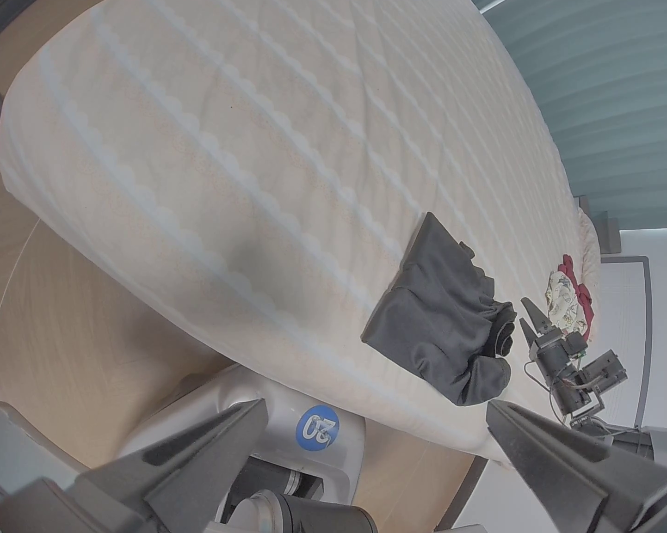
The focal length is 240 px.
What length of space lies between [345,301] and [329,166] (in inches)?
6.02

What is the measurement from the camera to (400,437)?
1.05m

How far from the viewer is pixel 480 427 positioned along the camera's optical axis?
0.38 m

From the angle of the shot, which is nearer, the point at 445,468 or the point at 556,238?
the point at 556,238

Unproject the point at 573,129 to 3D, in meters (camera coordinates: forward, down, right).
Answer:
(0.895, -0.890, 1.385)

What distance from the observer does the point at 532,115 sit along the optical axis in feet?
2.30

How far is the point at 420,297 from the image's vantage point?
0.29 m

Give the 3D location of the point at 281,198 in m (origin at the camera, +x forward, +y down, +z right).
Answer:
(0.239, -0.068, -0.053)

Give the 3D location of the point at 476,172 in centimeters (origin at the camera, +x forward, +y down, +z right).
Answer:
(41.1, -19.6, 27.6)

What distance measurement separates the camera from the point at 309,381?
0.25 meters

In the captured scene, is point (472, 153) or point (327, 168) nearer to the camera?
point (327, 168)

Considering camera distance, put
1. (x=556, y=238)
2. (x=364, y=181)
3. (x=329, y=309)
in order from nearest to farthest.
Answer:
(x=329, y=309), (x=364, y=181), (x=556, y=238)

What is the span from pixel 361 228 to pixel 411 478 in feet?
5.21

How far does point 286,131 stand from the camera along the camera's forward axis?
0.24 m

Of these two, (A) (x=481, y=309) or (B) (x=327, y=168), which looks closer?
(B) (x=327, y=168)

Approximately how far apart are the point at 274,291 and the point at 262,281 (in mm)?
15

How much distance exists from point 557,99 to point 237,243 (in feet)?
5.75

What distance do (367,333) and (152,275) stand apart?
223mm

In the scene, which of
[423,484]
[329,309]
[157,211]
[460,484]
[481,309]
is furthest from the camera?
[460,484]

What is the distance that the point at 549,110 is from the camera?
927 millimetres

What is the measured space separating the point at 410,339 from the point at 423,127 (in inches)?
13.06

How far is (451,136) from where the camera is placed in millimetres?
382

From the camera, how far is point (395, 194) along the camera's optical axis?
0.31 meters
